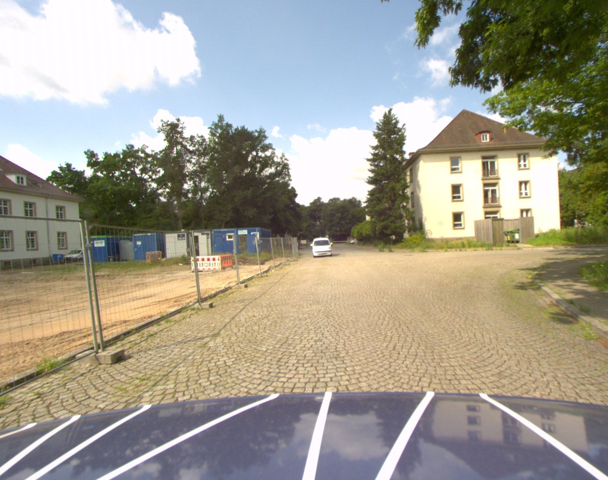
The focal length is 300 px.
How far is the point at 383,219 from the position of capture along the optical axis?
37470 mm

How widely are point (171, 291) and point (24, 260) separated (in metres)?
38.3

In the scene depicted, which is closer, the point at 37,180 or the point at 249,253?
the point at 249,253

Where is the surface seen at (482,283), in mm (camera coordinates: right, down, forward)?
(5958, 1451, 9498)

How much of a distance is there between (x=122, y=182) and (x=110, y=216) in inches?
552

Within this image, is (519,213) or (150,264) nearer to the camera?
(150,264)

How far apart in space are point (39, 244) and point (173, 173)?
20713 millimetres

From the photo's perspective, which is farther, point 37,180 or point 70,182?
point 70,182

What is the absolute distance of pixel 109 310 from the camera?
37.0 ft

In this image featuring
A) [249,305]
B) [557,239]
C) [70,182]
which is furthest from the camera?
[70,182]

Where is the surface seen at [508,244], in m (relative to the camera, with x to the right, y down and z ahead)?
(18.48, 0.44, 25.50)

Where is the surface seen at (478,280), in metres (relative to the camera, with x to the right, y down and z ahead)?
(6.31, 1.45, 10.27)

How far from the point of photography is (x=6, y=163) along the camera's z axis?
44.0 metres

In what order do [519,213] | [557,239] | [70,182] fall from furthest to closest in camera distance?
[70,182] → [519,213] → [557,239]

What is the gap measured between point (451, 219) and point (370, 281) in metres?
30.1

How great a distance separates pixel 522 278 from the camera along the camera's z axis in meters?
10.4

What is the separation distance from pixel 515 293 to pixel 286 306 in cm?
627

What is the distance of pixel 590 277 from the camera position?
8.58m

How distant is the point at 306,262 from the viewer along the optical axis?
2365 centimetres

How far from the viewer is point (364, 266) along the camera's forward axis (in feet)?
54.1

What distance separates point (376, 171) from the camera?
3723 centimetres

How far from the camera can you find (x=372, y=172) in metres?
41.5

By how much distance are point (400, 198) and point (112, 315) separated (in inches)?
1284
